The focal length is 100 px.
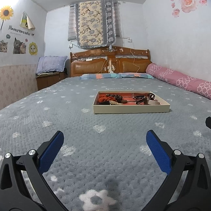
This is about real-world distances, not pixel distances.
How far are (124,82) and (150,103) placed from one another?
788 mm

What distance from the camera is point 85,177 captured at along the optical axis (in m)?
0.14

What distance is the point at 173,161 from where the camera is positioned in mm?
56

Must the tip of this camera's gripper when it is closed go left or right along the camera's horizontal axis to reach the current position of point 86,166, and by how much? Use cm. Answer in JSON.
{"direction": "left", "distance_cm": 3.5}

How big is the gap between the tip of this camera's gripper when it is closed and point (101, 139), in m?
0.14

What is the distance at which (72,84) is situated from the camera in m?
1.12

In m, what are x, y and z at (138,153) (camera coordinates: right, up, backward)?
(0.073, -0.107, -0.198)

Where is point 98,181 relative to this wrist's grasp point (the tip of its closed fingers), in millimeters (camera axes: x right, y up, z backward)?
(-10, -97, -2)

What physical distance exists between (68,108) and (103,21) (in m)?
2.24

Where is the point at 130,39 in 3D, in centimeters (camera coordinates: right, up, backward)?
(57.2, 150.6, -187.1)

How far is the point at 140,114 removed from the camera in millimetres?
379

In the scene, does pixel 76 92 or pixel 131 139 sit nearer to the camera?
pixel 131 139

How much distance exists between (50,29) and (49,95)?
2.28 meters

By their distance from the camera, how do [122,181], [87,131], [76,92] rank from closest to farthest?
[122,181] < [87,131] < [76,92]

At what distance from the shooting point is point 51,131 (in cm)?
27.2

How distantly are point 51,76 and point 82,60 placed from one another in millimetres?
736

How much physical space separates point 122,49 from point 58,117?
209.8 centimetres

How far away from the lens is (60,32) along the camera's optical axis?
1754mm

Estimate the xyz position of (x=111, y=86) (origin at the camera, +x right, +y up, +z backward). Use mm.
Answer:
(61, 180, -935)

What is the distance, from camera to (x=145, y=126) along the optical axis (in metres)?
0.30

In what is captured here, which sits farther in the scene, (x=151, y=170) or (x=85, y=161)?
(x=85, y=161)

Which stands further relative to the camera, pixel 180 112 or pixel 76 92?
pixel 76 92

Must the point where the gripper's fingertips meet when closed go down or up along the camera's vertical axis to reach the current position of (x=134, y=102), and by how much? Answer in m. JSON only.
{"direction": "up", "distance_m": 0.050}

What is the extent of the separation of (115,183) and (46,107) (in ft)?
1.50

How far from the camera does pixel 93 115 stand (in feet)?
1.25

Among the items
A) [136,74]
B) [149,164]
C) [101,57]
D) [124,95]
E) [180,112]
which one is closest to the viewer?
[149,164]

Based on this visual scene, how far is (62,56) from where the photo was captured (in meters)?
1.97
